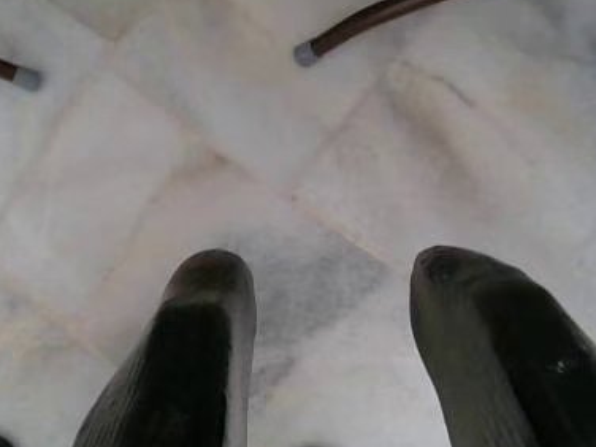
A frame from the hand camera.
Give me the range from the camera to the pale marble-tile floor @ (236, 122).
730 mm
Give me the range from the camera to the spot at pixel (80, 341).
672 mm
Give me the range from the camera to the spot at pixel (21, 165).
728 mm
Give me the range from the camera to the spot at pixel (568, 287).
673 mm
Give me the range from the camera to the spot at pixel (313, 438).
641 mm
